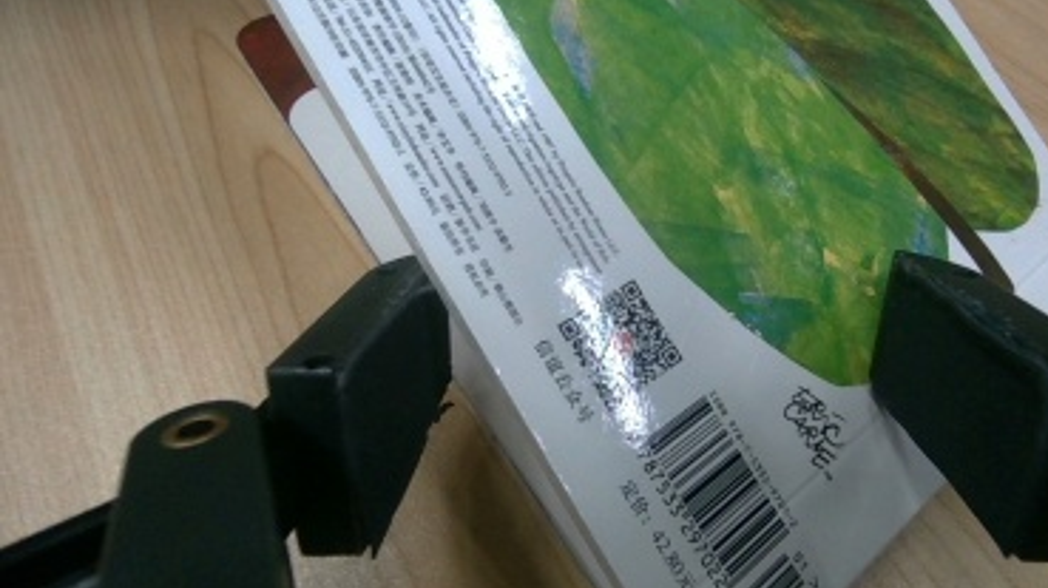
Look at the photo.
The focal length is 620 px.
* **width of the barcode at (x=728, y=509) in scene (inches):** 0.5
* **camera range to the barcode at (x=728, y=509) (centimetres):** 9.3
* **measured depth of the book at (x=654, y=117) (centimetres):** 10.4
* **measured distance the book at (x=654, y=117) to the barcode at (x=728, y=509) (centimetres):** 6.4
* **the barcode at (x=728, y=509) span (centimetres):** 2.5
